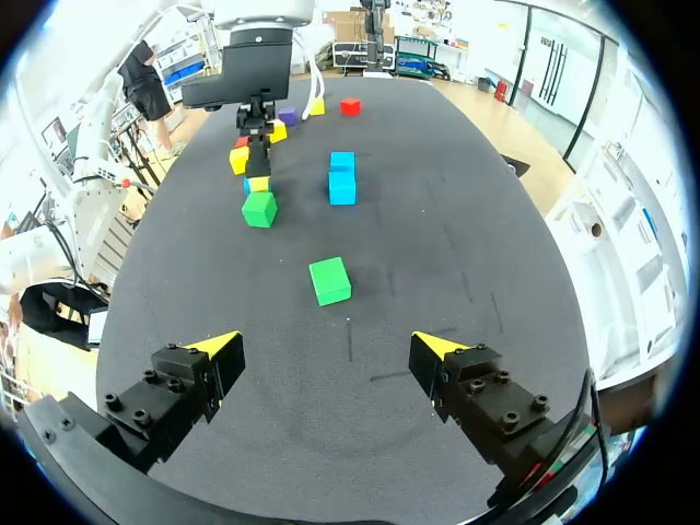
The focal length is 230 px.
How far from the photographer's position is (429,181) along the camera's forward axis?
0.991 feet

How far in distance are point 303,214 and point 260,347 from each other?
158mm

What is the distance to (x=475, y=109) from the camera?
2261 mm

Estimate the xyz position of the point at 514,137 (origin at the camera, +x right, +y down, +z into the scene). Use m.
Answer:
(2.240, -1.464, 1.941)

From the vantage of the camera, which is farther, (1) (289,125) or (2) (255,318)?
(1) (289,125)

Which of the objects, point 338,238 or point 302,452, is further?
point 338,238

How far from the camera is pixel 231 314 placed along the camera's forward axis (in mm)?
210

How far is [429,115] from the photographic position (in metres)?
0.427

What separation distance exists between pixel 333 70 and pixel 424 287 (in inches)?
163.61

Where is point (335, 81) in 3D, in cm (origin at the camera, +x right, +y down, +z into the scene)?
(0.2, -52.8, 56.1)

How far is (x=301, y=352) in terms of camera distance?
7.50 inches

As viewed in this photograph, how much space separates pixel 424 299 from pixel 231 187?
29.7 cm

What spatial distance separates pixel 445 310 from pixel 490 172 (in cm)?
28.3

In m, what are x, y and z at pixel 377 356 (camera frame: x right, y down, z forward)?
(0.038, 0.089, 0.187)

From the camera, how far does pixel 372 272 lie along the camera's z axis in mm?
230

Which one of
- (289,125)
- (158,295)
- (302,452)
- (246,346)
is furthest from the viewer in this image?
(289,125)

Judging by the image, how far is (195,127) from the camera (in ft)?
6.937

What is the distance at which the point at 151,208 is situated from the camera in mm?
303

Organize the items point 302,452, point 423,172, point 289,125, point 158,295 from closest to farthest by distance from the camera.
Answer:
point 302,452 → point 158,295 → point 423,172 → point 289,125

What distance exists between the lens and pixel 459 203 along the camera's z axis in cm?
27.8

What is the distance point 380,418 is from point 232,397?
132 mm

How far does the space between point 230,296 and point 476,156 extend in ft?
1.479

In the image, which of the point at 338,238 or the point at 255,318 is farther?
the point at 338,238
